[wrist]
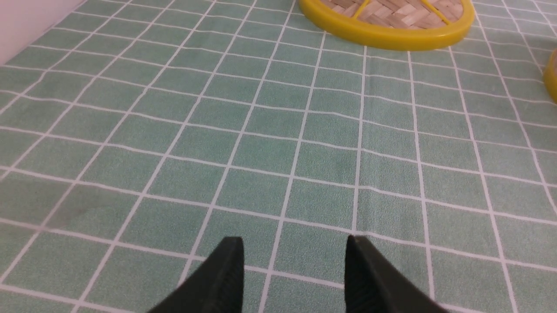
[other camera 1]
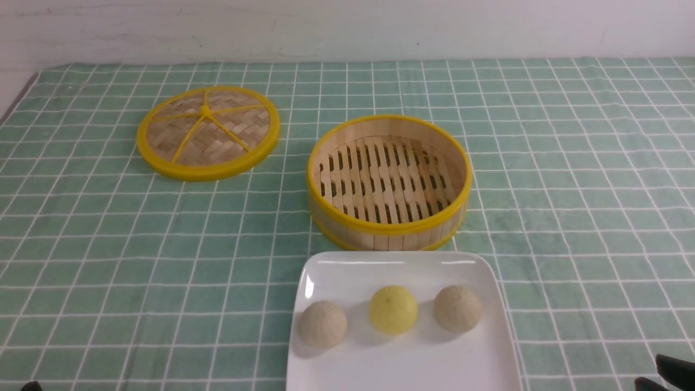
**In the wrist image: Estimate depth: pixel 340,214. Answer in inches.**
10.6

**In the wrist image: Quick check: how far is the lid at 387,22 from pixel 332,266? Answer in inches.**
12.5

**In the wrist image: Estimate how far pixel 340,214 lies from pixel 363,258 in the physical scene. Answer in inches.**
6.8

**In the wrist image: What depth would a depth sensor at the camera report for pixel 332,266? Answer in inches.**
9.4

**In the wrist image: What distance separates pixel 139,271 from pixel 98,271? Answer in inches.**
0.9

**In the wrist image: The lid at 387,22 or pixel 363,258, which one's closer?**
pixel 363,258

